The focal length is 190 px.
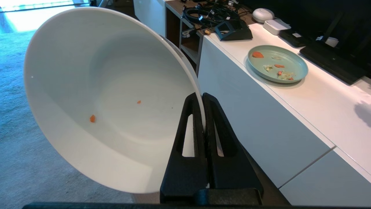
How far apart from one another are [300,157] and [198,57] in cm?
55.8

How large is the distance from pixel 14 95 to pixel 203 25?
1.07 meters

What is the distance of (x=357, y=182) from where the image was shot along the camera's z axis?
42.8cm

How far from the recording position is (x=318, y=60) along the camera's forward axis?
2.190ft

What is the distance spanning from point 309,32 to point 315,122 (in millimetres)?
488

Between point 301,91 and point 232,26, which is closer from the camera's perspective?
point 301,91

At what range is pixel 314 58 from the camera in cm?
67.5

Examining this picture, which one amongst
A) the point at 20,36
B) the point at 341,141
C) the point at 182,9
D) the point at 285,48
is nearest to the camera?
the point at 341,141

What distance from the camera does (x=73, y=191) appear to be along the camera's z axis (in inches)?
28.21

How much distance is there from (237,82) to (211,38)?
0.21 m

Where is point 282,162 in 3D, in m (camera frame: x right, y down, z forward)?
(0.318, 0.186, 0.612)

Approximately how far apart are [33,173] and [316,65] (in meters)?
1.17

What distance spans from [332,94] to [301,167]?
25.1 centimetres

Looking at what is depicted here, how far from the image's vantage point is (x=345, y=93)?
585mm

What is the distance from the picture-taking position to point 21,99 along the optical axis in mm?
1005

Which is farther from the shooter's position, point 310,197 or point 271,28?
point 271,28

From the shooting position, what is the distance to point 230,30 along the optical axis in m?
0.73

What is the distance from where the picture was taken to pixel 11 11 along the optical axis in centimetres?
167.6

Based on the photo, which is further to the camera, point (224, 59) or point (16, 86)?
point (16, 86)

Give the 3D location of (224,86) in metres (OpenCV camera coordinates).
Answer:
(0.155, -0.078, 0.756)

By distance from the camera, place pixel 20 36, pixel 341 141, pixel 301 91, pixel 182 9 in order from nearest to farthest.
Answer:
pixel 341 141 < pixel 301 91 < pixel 182 9 < pixel 20 36

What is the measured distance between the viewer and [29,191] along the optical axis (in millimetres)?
708

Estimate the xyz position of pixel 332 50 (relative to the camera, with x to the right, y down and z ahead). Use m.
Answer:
(0.558, -0.212, 0.706)
